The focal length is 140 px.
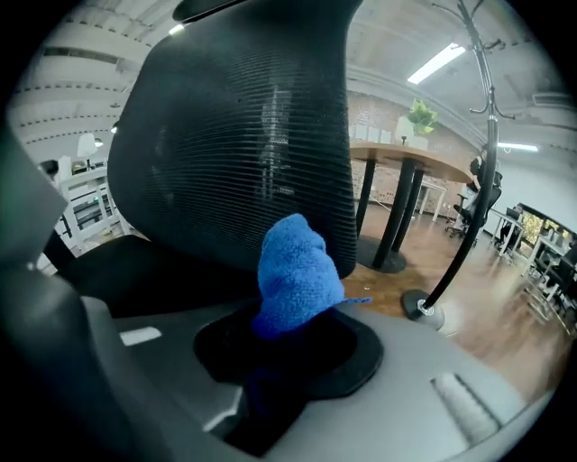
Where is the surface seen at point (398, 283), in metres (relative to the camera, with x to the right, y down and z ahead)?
(0.681, 0.348, 0.701)

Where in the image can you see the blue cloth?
(297, 281)

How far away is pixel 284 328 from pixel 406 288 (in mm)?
986

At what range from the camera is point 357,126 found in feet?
6.135

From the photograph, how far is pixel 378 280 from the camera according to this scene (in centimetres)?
73.7

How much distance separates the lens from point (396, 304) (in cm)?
56.8

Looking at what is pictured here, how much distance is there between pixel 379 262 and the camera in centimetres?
81.0

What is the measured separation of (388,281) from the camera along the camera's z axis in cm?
72.1

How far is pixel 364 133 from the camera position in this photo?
188.6 centimetres

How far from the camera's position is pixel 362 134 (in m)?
1.904

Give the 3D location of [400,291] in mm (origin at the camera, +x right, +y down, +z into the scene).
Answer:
(656, 376, 641)

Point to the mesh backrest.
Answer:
(244, 136)

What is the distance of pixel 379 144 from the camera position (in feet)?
1.471
